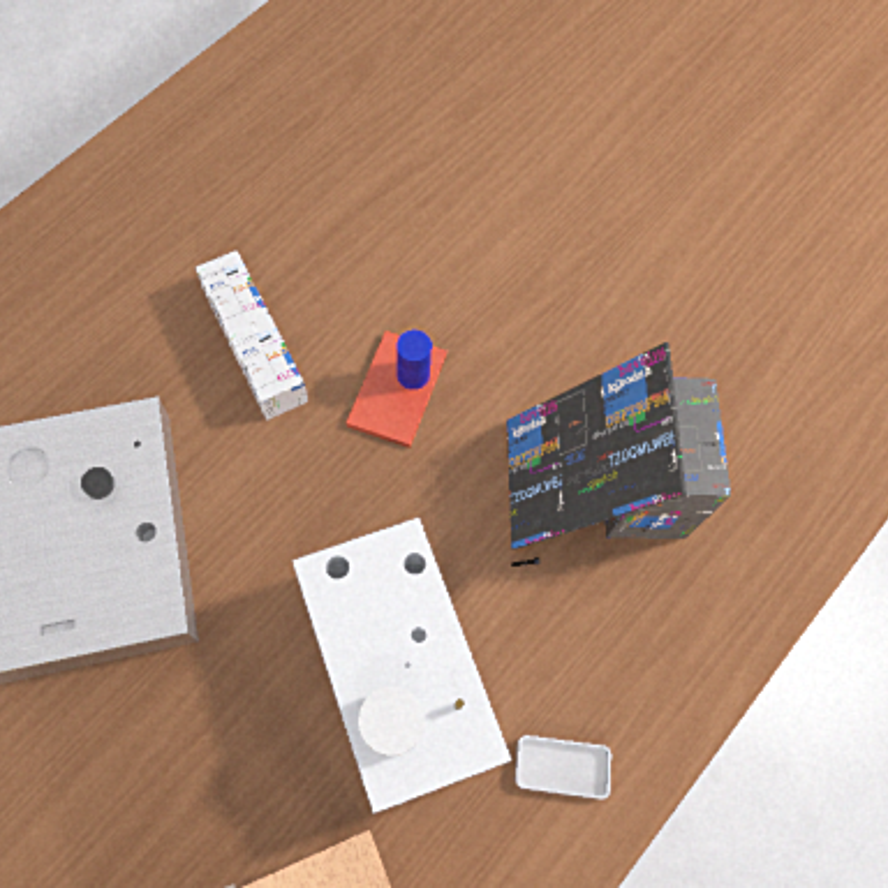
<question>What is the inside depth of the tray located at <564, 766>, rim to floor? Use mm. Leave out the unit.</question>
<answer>8</answer>
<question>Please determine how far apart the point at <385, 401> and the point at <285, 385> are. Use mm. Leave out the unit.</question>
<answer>86</answer>
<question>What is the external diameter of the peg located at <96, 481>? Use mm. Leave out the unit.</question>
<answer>24</answer>
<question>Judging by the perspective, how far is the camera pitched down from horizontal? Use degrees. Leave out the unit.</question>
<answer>68</answer>
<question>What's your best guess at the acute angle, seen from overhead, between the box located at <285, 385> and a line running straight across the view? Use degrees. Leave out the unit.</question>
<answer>62</answer>
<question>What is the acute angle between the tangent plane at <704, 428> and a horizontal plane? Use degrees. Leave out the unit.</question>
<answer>0</answer>
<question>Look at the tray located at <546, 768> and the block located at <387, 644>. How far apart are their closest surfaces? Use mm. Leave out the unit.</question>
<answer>12</answer>
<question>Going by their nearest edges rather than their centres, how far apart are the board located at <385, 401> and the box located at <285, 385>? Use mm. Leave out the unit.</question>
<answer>39</answer>
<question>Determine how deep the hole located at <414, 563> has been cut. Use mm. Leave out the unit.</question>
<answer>29</answer>
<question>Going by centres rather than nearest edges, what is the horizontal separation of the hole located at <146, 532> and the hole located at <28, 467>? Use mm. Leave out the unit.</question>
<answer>112</answer>
